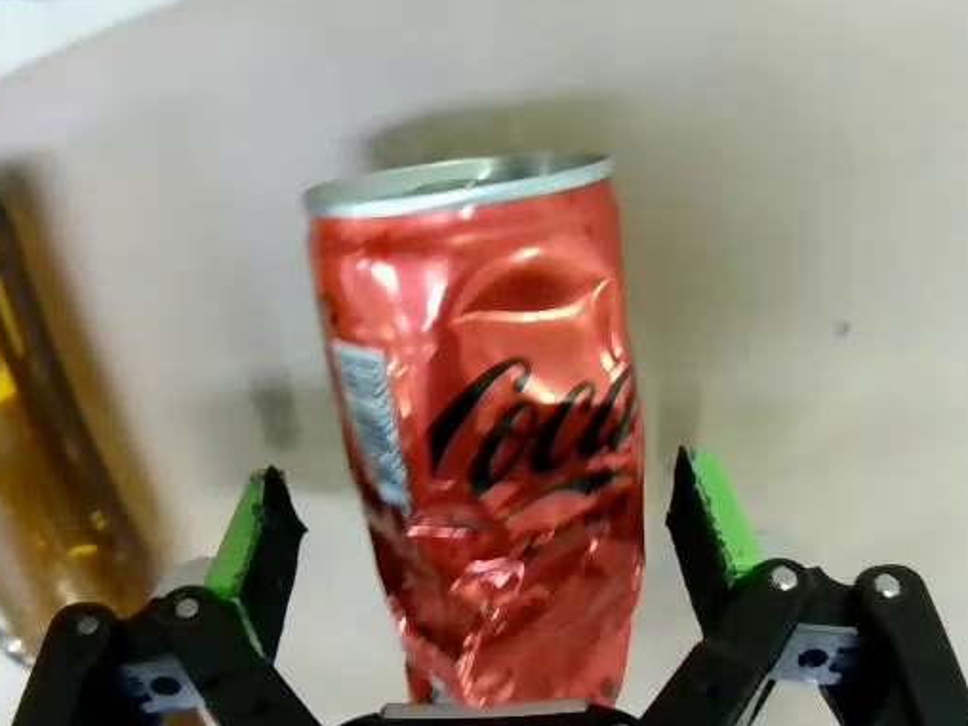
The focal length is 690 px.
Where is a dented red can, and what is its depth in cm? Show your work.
Location: (483, 473)
Edges: (348, 453), (641, 419)
Apparent size = sqrt((641 - 348)**2 + (453 - 419)**2) = 295 px
Actual size ~ 4.8 cm
Distance = focal length * actual size / apparent size = 690 * 4.8 / 295 = 11.2 cm
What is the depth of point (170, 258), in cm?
14.3
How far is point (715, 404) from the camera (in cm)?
14.1
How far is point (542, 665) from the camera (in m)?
0.107
